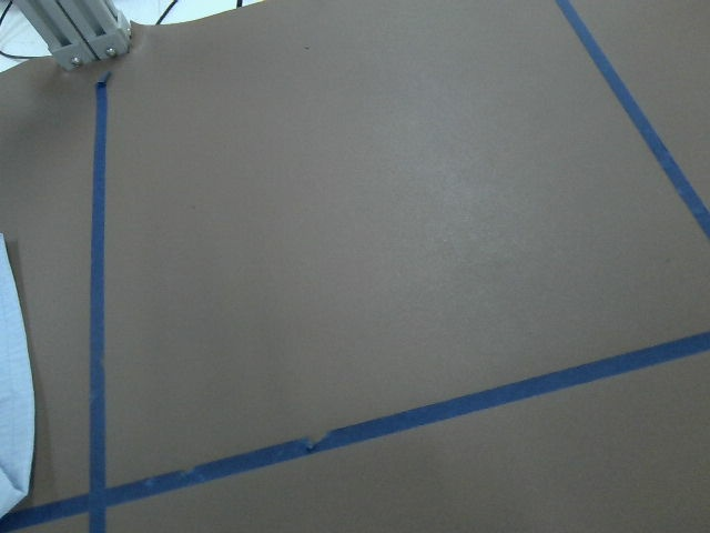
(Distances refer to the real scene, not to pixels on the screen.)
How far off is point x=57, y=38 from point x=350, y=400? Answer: 16 inches
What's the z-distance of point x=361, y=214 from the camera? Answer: 14 inches
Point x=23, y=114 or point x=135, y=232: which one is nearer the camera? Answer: point x=135, y=232
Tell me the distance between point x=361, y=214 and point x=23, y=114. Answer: 13 inches
